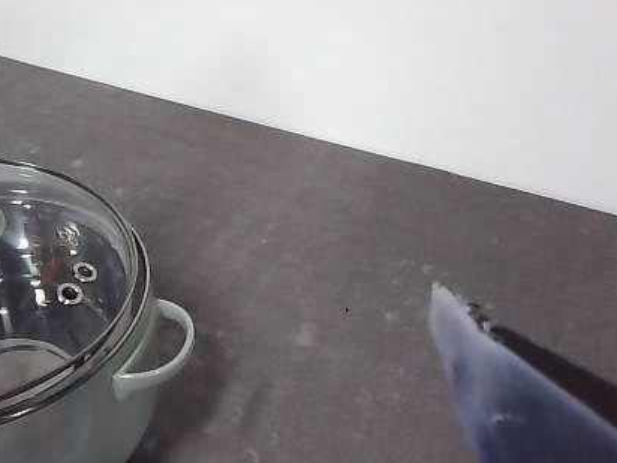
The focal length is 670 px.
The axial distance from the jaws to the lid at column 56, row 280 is fourteen inches.
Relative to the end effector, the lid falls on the left.
